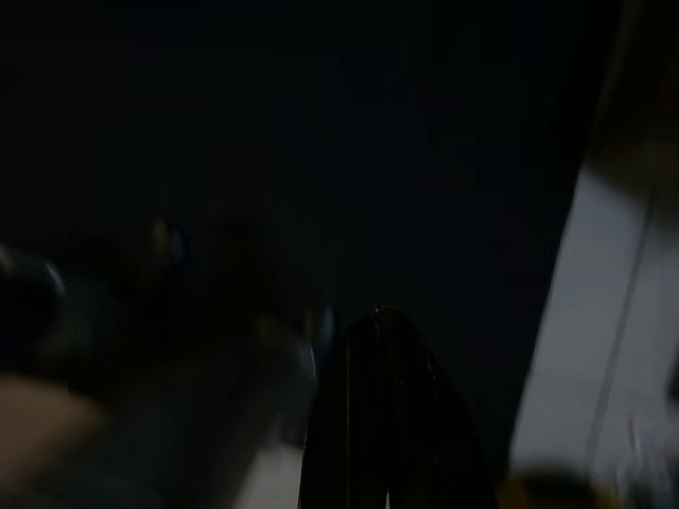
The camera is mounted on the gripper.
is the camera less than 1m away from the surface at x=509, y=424 yes
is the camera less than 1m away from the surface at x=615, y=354 yes
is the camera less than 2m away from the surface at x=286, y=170 yes
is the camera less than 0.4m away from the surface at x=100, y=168 no
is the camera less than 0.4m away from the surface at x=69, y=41 no
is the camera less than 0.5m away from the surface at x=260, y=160 no
